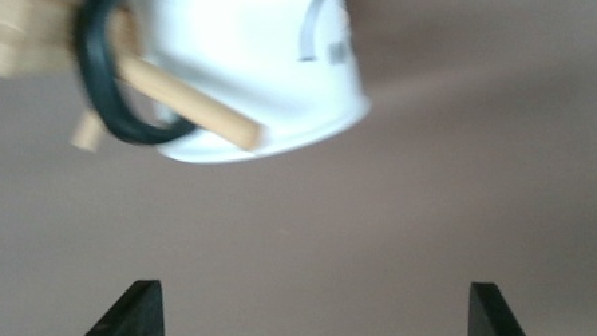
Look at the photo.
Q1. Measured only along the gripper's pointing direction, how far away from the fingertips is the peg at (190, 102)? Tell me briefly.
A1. Approx. 0.4 in.

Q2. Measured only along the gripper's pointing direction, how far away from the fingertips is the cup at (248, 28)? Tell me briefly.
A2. Approx. 2.0 in.

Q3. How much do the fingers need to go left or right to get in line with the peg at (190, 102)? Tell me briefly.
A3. 1.6 in to the left.

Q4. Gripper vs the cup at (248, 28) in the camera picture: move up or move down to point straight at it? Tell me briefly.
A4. Shift up, then it points at the cup at (248, 28).

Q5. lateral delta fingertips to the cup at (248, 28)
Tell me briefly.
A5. That's 1.2 in to the left.

